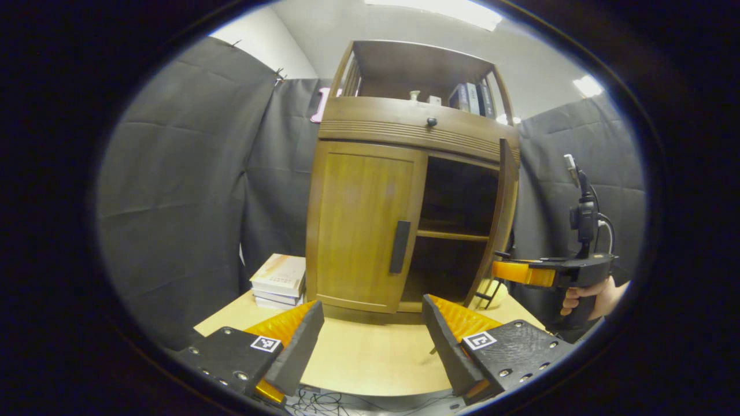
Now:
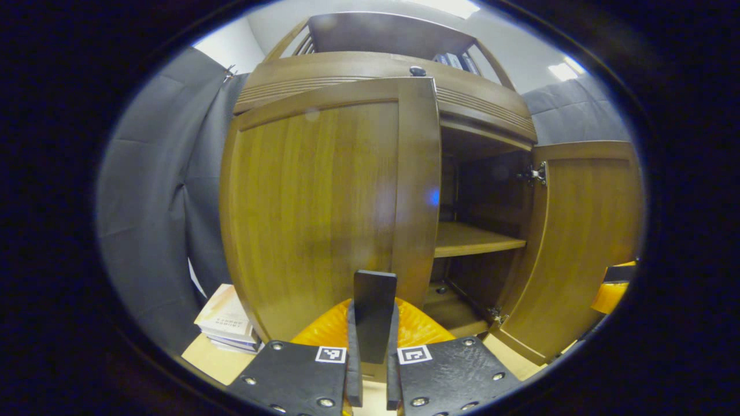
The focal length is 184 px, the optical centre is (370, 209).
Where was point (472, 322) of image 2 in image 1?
hidden
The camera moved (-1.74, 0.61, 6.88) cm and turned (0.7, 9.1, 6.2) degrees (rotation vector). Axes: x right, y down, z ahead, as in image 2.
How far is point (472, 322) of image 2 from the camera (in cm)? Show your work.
Same point in image 1: hidden, so can't triangulate
Depth by eye: about 36.7 cm
